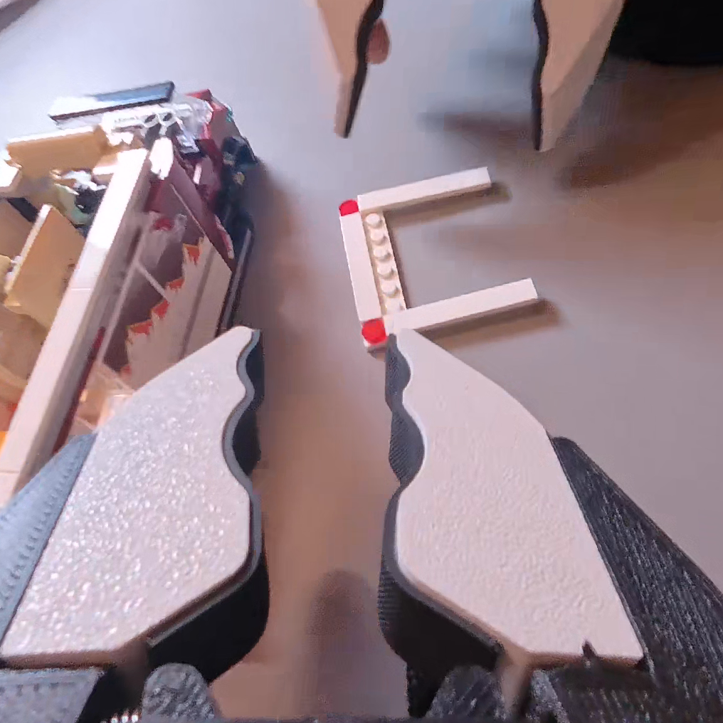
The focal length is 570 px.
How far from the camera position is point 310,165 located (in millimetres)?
244

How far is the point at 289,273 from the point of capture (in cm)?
21.8

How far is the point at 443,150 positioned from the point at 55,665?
217 millimetres

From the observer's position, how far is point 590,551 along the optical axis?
3.01 inches

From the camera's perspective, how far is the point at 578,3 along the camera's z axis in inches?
6.73

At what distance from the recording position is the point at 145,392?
0.333ft

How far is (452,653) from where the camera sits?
0.225 feet

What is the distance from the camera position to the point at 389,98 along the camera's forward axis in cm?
25.3

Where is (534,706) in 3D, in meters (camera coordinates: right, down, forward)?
(0.019, 0.038, 0.063)

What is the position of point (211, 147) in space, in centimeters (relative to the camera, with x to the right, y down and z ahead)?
(-5.4, -7.6, 20.3)

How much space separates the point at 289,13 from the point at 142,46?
89 millimetres

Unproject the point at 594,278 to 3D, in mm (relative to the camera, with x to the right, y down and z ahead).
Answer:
(73, -26, 188)

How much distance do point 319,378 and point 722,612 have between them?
0.138 meters

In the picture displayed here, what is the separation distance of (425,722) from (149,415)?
0.065m

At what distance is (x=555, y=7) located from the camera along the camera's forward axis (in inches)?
6.79

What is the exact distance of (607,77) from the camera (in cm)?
22.9
